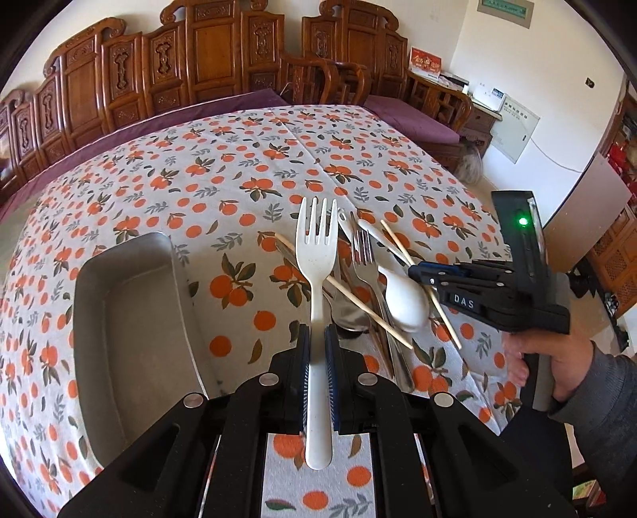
Distance of the metal tray at [127, 319] from the lens?
(a) 91.5 cm
(b) 19.7 cm
(c) 32.8 cm
(d) 54.8 cm
(b)
What depth would a depth sensor at the camera report for point [410, 289]?
(a) 24.0 cm
(b) 59.7 cm
(c) 37.9 cm
(a)
How far from the camera would you say point [501, 275] is?
(a) 13.1 cm
(b) 18.7 cm
(b)
How far apart are the metal tray at [127, 319] and point [261, 144] in real space, point to point?
(a) 67.4 cm
(b) 37.7 cm
(b)
